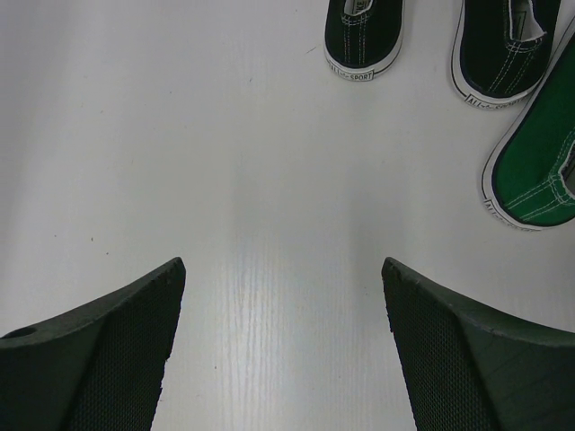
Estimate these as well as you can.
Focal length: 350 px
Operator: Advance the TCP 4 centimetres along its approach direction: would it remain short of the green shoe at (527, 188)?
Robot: yes
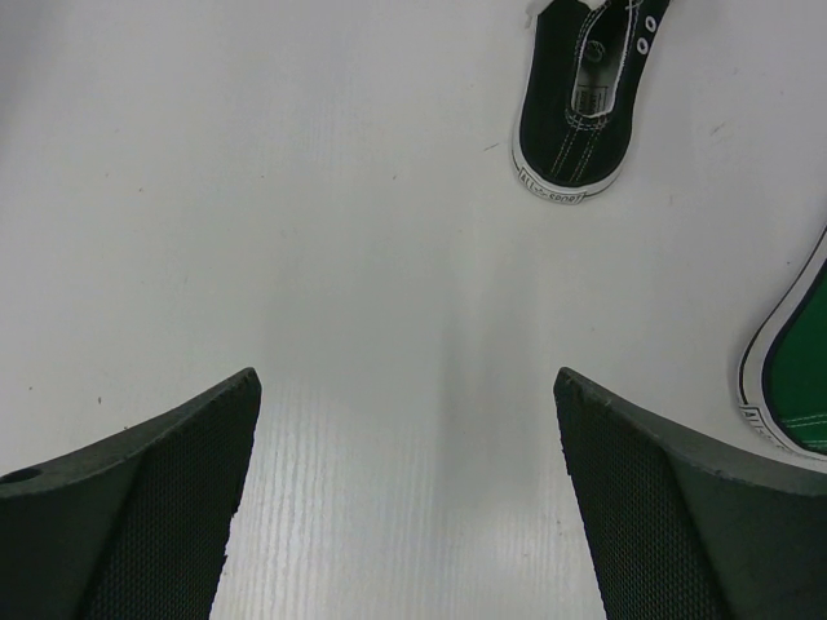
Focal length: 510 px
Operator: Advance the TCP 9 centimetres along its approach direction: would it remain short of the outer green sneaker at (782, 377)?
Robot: no
